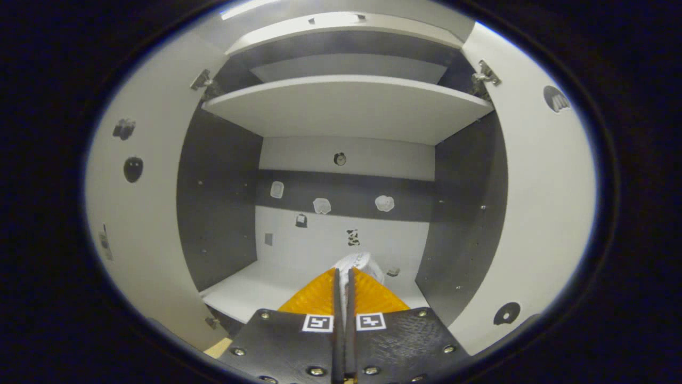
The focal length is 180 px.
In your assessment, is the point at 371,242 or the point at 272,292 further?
the point at 371,242

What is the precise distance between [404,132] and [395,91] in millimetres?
170

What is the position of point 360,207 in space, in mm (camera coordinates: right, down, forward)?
(49, 34, 441)

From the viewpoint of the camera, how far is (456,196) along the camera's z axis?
283 millimetres

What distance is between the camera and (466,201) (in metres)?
0.244

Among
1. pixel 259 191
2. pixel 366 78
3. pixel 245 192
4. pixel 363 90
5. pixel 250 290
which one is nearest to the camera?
pixel 366 78

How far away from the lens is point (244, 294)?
288 mm

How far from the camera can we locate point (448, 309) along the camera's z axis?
0.195 m

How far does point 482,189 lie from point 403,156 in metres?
0.255

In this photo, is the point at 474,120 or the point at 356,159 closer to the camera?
the point at 474,120

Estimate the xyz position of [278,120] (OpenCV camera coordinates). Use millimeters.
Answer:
(-140, -190, 327)

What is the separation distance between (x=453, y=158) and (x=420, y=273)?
14.00 inches

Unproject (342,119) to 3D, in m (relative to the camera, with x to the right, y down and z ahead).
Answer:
(0.001, -0.180, 0.322)

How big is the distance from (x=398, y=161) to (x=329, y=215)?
0.247m

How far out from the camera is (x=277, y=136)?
1.451 ft

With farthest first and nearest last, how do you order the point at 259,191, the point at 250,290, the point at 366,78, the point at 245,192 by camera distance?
the point at 259,191, the point at 245,192, the point at 250,290, the point at 366,78

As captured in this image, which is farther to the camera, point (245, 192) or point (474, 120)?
point (245, 192)

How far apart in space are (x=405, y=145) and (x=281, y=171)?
352 millimetres

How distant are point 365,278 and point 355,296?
0.100 ft

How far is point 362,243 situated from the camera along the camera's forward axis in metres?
0.443

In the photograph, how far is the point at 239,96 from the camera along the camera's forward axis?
200 mm

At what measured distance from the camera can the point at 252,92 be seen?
19.7 cm

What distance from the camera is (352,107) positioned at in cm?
26.3
